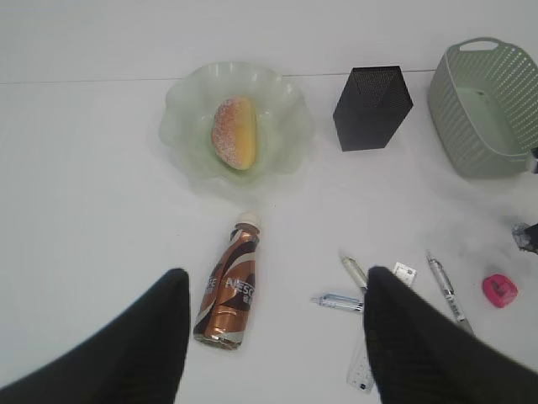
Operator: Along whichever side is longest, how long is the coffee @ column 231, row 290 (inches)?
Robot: I'd guess 6.3 inches.
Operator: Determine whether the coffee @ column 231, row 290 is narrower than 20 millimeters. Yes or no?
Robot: no
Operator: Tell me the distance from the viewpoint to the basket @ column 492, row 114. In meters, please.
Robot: Roughly 0.711 meters.
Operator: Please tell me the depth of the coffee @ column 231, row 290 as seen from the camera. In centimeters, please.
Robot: The camera is 47.4 centimeters from the coffee @ column 231, row 290.
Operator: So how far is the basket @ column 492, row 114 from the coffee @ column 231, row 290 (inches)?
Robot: My estimate is 21.3 inches.
